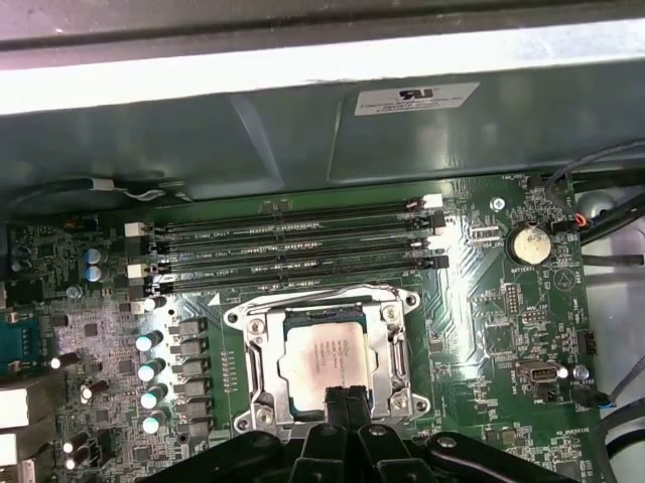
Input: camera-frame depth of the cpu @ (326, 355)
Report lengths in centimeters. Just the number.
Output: 20.5
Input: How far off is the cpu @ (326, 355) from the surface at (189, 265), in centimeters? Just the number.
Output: 8.5
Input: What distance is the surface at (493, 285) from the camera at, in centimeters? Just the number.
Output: 21.6
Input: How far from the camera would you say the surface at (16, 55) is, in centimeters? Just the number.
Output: 6.3
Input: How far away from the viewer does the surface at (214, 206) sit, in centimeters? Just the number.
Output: 21.4
